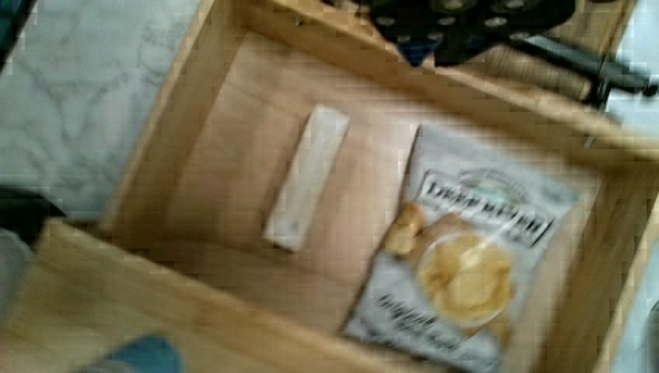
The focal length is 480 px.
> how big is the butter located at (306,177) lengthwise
4.6 inches
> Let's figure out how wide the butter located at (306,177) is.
1.2 inches
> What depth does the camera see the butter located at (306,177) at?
14.9 inches
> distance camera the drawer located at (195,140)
16.1 inches
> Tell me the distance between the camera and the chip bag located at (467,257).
14.2 inches
